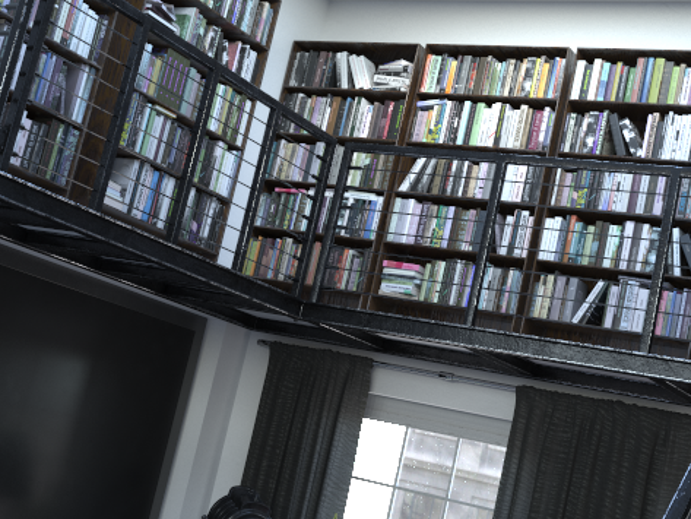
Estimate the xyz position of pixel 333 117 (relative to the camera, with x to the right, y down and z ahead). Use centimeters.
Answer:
(-7, -82, 742)

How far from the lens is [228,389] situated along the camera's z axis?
754cm

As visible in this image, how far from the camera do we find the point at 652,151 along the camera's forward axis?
642 centimetres

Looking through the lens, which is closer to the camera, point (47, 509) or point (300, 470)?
point (47, 509)

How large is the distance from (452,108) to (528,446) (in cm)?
186

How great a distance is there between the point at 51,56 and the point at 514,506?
3109mm

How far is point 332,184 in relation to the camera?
23.9 feet

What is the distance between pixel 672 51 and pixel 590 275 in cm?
120

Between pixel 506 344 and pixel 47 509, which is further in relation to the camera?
pixel 47 509

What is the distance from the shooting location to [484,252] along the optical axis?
5.99 metres

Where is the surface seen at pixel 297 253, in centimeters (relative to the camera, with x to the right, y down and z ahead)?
(-27, -3, 731)

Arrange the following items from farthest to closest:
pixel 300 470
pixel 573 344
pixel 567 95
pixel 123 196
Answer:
pixel 300 470, pixel 567 95, pixel 123 196, pixel 573 344

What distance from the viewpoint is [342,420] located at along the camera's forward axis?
7134 mm

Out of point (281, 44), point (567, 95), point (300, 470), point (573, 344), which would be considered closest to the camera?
point (573, 344)

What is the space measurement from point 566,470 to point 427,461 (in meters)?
0.92

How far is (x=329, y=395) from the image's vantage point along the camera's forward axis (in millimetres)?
7191

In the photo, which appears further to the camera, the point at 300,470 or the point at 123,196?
the point at 300,470

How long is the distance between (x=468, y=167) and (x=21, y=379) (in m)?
2.55

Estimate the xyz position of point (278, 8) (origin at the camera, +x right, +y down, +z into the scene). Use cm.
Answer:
(-37, -137, 703)

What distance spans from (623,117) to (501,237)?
35.2 inches

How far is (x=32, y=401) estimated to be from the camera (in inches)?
251

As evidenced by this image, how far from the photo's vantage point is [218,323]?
24.5 ft

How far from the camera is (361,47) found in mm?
7500
